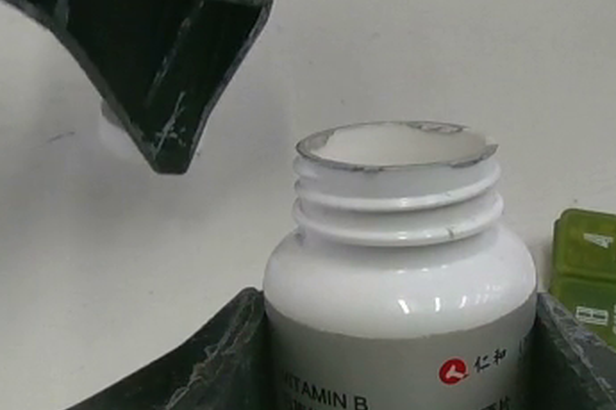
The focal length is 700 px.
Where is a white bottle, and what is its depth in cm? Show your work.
Pixel: (400, 280)
Edge pixels: (275, 369), (525, 369)
Apparent size = 525 - 275 = 250 px
True size: about 4.3 cm
Distance = focal length * true size / apparent size = 700 * 4.3 / 250 = 12.0 cm
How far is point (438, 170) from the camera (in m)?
0.107
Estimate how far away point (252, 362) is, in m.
0.114
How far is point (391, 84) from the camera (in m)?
0.338
